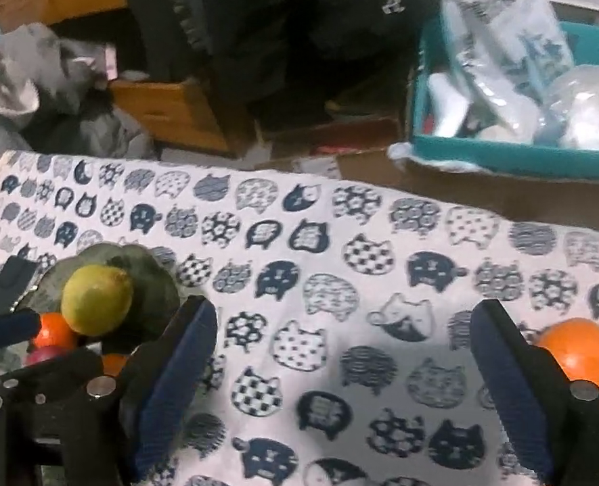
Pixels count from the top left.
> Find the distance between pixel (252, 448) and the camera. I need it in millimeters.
263 millimeters
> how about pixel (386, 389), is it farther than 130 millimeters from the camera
yes
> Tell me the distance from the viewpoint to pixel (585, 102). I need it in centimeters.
38.0 centimeters
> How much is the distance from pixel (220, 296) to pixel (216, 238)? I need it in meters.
0.066 meters
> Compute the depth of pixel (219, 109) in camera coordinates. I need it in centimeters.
86.0 centimeters
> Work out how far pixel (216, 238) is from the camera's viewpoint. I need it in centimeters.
39.5 centimeters
